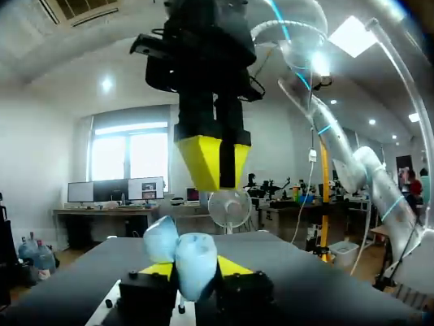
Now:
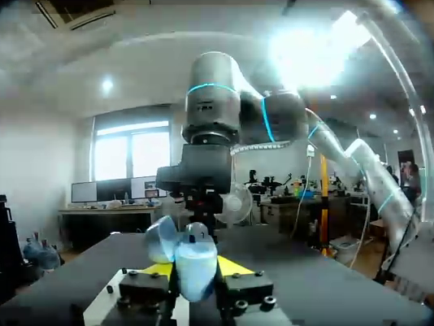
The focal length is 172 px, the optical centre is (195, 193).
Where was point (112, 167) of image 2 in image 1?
[109, 168]
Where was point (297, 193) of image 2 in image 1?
[296, 198]
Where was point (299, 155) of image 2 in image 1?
[298, 160]
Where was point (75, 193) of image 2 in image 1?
[71, 193]
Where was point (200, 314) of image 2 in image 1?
out of view
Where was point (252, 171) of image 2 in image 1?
[251, 175]
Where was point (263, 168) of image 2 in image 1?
[262, 172]
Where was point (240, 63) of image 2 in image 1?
hidden
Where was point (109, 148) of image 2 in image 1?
[107, 148]
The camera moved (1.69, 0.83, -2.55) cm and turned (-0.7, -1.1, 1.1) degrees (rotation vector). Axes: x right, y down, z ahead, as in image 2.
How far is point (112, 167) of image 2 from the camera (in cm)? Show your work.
In image 1: (109, 168)
Lens distortion: too large to triangulate
Depth ≈ 290.3 cm
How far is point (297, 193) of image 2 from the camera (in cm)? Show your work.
In image 1: (296, 198)
Lens distortion: too large to triangulate
Depth ≈ 159.3 cm
